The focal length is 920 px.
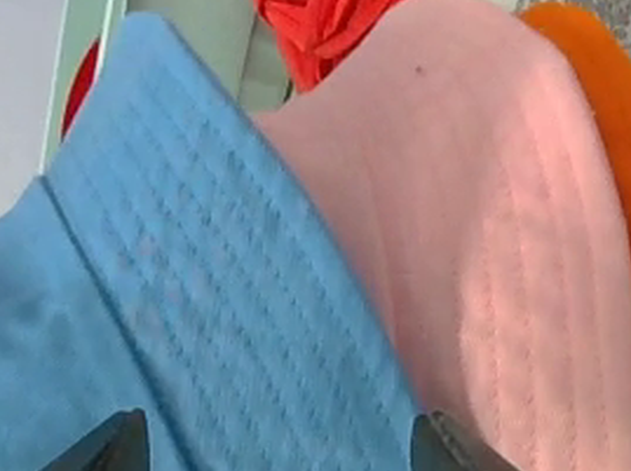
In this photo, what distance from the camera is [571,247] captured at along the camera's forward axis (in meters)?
0.210

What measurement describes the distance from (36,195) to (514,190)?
0.393 ft

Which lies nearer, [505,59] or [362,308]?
[362,308]

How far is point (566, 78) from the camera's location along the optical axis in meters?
0.227

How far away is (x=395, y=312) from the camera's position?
212 mm

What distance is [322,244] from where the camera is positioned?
195 millimetres

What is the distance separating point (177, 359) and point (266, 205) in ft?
0.127

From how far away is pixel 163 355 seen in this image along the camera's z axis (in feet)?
0.648

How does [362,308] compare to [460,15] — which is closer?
[362,308]

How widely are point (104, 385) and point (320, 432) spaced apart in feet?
0.157

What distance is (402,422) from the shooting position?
19.2 cm

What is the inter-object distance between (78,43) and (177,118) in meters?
0.618

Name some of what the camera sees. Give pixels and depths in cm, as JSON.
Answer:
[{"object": "blue hat", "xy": [205, 411], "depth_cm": 19.4}]

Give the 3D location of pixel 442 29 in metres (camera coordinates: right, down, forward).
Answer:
(0.035, -0.058, 0.265)

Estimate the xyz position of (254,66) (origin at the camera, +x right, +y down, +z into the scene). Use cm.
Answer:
(-4.4, -11.9, 66.3)

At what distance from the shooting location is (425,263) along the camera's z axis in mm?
218

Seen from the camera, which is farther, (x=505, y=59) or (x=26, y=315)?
(x=505, y=59)

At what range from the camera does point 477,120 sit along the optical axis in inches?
9.19
